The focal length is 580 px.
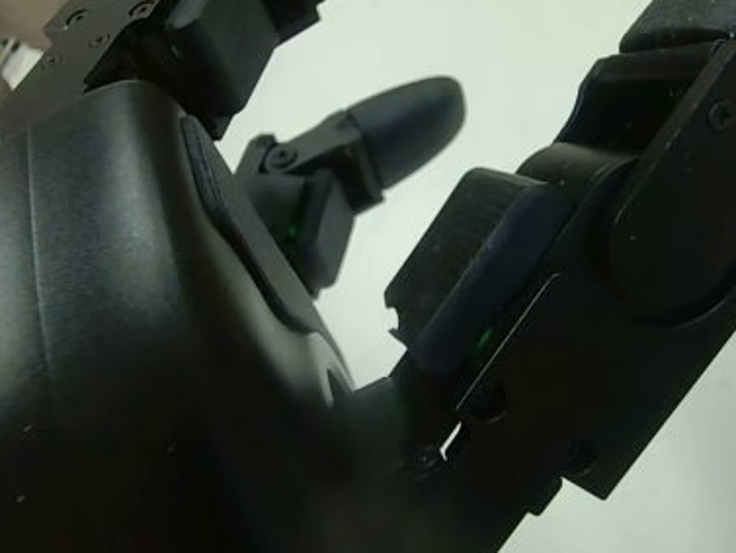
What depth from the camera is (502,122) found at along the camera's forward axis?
289 millimetres

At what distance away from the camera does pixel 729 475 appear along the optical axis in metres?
0.191

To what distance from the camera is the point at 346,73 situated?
38.6 cm

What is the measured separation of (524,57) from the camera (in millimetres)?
292

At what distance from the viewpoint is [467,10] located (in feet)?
1.081

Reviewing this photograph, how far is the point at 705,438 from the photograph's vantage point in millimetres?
197

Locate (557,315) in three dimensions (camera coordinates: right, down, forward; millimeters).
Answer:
(16, 3, 49)

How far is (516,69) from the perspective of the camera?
0.965ft

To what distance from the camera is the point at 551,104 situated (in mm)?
274

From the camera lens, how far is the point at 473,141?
0.972 feet
